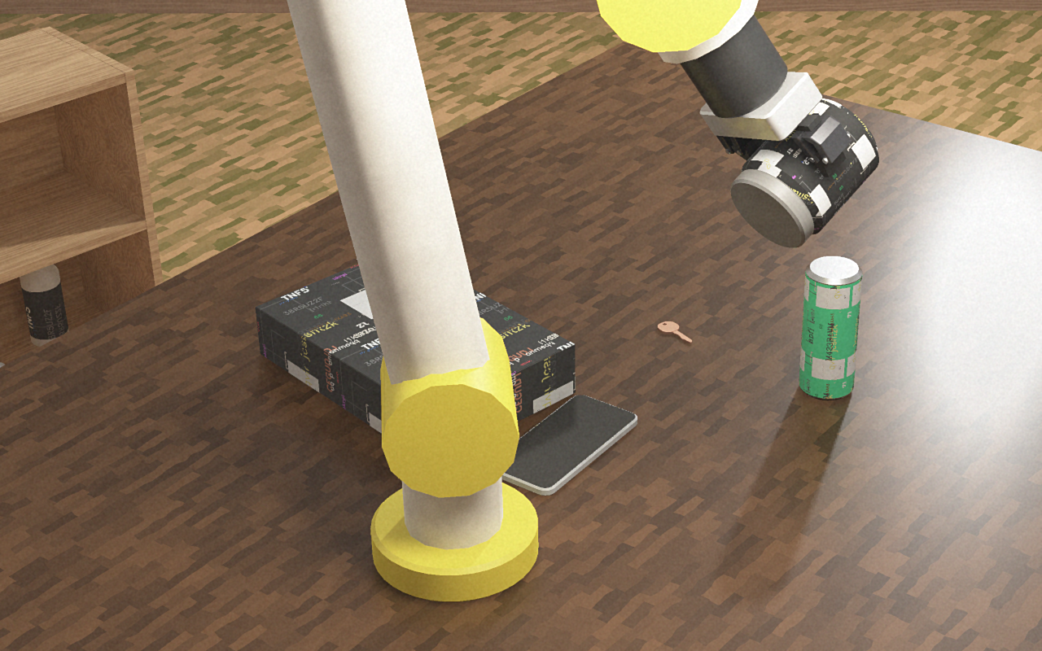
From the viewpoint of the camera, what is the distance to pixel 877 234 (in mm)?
2094

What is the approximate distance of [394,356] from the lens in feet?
4.817

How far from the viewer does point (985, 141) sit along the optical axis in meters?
2.300

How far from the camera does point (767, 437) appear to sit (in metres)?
1.748

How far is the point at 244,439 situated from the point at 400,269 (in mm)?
417

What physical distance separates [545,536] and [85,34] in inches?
156.61

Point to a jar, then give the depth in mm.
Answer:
[797,184], 1402 mm

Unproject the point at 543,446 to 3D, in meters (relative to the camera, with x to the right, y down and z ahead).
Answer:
(0.021, 0.112, 1.730)

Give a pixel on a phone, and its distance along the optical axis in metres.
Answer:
(566, 443), 1.732 metres

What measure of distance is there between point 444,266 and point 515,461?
332mm

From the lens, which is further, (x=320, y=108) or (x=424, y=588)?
(x=424, y=588)

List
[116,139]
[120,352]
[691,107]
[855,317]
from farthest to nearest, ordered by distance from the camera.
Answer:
[116,139]
[691,107]
[120,352]
[855,317]

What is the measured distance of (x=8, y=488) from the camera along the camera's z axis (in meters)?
1.707

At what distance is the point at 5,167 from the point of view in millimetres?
3152

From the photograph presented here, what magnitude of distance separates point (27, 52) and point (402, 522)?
1701 mm

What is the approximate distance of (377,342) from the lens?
1.806 m

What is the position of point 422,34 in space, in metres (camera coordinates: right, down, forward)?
(-0.273, -0.811, 5.198)

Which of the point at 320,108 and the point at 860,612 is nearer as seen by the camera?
the point at 320,108

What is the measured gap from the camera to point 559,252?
207.6 cm
